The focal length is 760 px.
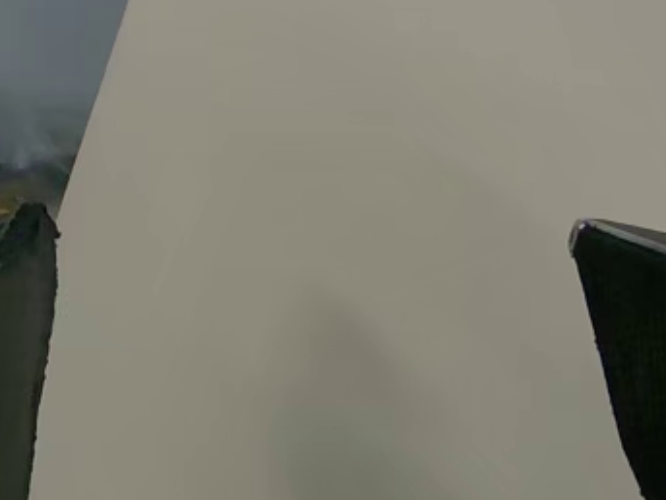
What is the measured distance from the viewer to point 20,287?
0.081 metres

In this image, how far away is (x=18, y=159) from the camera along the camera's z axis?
0.999 meters

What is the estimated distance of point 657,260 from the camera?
84 mm

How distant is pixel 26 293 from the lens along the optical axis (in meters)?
0.084

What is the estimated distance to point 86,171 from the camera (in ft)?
0.830
